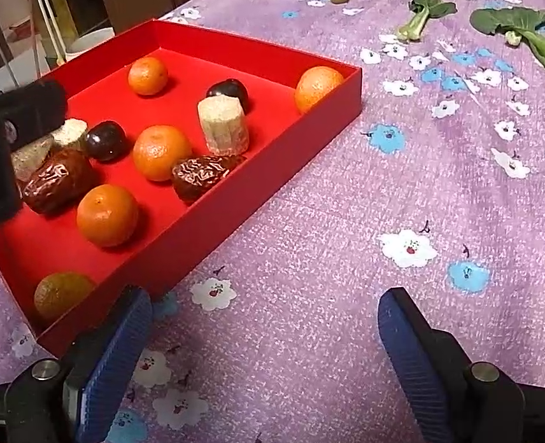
1. Estimate how far the surface at <223, 167> lies from the surface at <139, 296> in the physical scene. Give it in inches. Answer in JSON.
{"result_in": 4.2}
2. Estimate how far the surface at <49, 81> lies from the surface at <535, 120> in the physical scene. Give it in inches. Answer in JSON.
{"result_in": 11.4}
3. Estimate how far the surface at <165, 100> lies from the surface at <533, 312> in the physical scene. Give it in inches. Answer in JSON.
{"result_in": 11.2}
4. Compared with the surface at <223, 167>, is the surface at <139, 296> farther from the camera? Answer in JSON.
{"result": false}
5. I'd like the distance from the camera to the surface at <165, 100>. Give it in inches. Answer in JSON.
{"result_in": 11.4}
6. What's the range from the camera to the surface at <533, 312>? Give it in inches. Answer in JSON.
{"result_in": 5.7}
